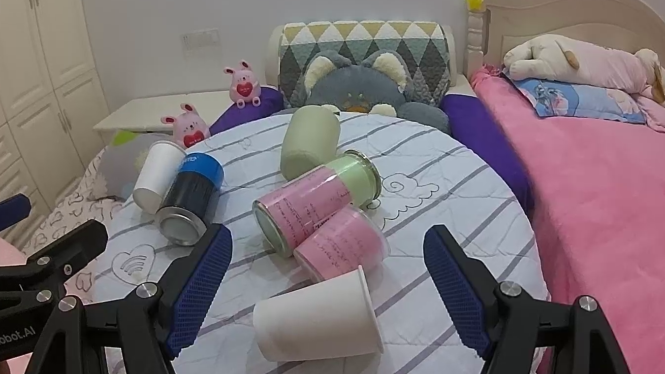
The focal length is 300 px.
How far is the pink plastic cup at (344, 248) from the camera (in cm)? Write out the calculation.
Actual size ≈ 7.1 cm
Endpoints: (312, 279), (373, 223)
Apparent size = √((373 − 312)² + (279 − 223)²) = 83 px
Depth = focal length × actual size ÷ apparent size = 300 × 7.1 ÷ 83 = 25.7 cm
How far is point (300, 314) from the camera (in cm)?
18.9
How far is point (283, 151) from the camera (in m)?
0.397
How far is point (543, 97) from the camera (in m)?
0.832
